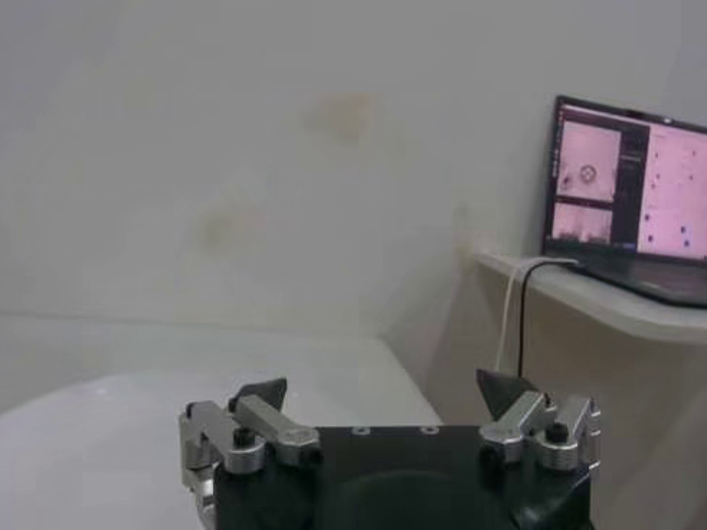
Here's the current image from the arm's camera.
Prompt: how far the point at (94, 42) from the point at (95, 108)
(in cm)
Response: Best guess: 8.2 cm.

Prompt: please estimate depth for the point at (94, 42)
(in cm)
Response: Approximately 61.7 cm.

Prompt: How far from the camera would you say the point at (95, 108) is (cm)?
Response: The depth is 62.8 cm.

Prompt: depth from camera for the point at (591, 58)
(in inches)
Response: Around 30.3 in.

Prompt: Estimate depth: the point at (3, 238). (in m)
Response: Looks like 0.630 m.

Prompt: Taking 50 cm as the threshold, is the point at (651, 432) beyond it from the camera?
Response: yep

